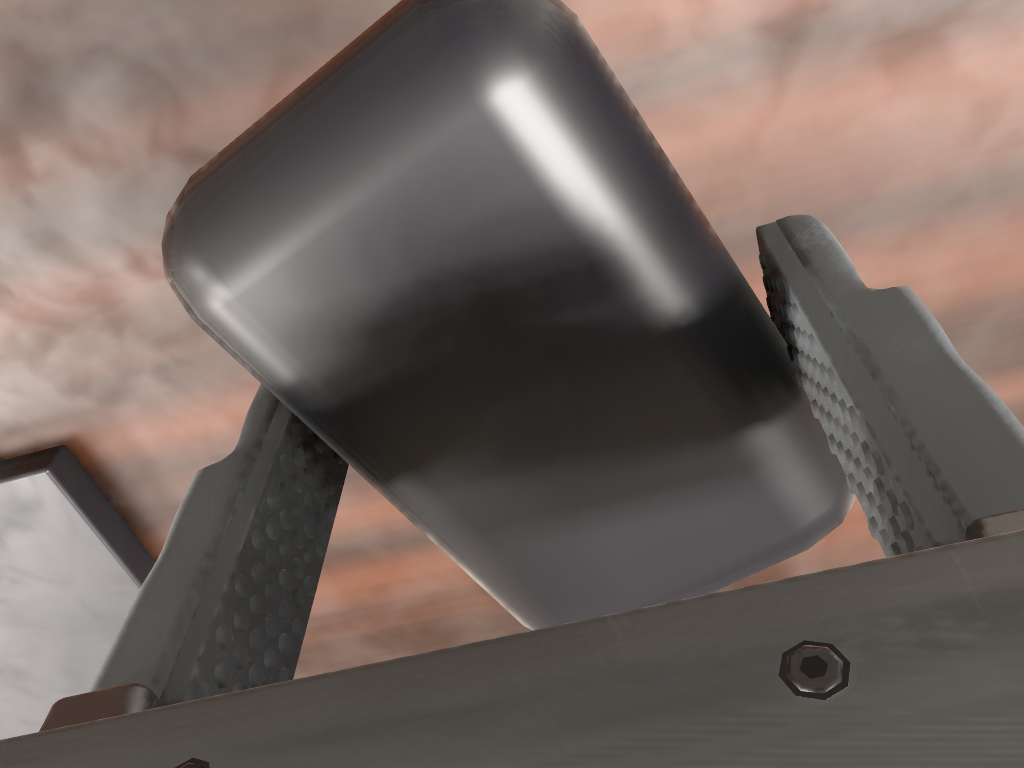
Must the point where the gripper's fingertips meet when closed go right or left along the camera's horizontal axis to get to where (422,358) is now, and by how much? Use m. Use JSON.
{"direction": "left", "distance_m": 0.018}

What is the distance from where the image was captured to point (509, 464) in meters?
0.13

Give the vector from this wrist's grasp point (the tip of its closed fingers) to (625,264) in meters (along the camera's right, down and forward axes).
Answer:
(0.010, -0.007, -0.040)

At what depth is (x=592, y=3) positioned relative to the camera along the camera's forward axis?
0.26m

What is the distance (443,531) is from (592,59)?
7.9 centimetres

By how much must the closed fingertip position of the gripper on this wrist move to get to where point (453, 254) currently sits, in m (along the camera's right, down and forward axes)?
(-0.013, -0.009, -0.042)

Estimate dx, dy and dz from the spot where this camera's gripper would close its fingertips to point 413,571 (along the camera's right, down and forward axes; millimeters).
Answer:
(-52, 99, 250)

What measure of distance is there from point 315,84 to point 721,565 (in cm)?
10.0

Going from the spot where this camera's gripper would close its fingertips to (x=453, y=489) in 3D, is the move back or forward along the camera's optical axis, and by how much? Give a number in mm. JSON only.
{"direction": "back", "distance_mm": 18}

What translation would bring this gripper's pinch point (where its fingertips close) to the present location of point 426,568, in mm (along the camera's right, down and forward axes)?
(-46, 97, 249)

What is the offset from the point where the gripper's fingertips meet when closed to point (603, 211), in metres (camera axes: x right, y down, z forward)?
(0.007, -0.014, -0.044)

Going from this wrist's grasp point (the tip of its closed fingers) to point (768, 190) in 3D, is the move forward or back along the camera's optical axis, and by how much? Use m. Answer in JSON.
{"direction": "forward", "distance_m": 0.140}

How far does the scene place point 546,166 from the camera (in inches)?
4.18

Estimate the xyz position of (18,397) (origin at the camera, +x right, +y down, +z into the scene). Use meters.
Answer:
(-0.204, 0.006, 0.348)

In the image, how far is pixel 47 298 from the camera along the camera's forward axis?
32.1 cm

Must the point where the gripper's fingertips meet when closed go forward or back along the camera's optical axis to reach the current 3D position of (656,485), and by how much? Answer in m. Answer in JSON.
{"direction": "back", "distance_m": 0.019}

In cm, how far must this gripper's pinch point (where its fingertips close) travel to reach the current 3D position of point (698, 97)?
16.0

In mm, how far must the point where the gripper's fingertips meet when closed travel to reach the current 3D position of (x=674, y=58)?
157

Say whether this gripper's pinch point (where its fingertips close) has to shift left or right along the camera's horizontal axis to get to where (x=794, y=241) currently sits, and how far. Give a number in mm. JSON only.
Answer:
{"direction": "right", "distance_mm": 39}

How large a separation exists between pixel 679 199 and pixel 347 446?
2.48 inches
